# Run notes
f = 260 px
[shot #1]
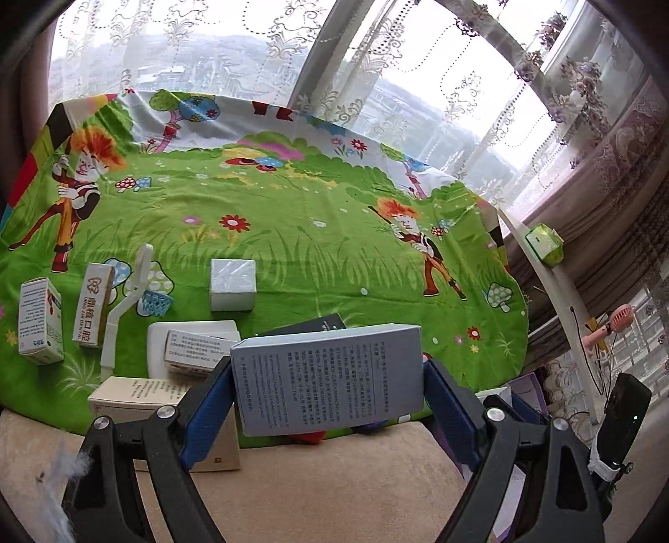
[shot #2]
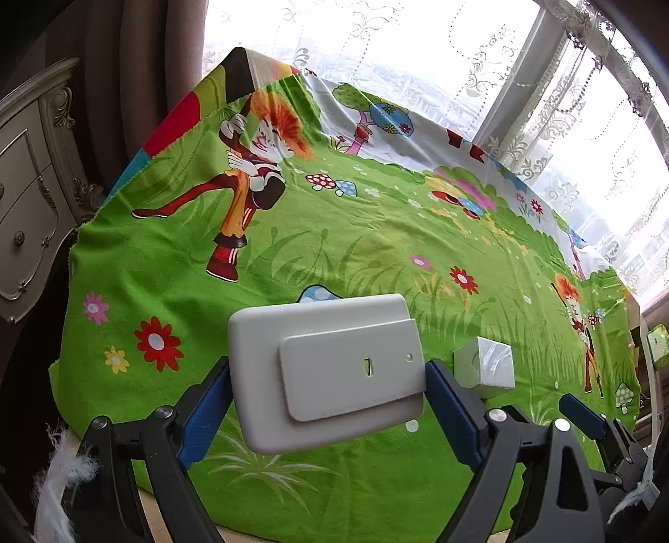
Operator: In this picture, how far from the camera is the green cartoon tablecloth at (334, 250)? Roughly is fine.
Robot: 23 centimetres.
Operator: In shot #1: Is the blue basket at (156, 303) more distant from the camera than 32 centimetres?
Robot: No.
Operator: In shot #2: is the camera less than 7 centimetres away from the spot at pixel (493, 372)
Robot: No.
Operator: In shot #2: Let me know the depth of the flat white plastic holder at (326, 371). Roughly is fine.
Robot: 10 centimetres.
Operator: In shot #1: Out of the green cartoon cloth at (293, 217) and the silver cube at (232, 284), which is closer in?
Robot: The silver cube.
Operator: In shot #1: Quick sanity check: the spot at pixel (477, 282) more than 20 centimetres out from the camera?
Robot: Yes.
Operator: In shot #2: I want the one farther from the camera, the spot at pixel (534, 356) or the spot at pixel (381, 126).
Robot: The spot at pixel (381, 126).
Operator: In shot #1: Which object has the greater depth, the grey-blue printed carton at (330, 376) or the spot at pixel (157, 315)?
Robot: The spot at pixel (157, 315).
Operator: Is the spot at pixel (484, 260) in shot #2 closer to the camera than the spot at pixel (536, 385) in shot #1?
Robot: Yes.
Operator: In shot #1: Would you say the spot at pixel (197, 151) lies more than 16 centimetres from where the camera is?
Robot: Yes.
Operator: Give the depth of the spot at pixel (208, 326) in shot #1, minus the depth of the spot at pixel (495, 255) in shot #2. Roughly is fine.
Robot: -11 centimetres.
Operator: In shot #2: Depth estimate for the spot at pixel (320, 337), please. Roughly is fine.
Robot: 10 centimetres.
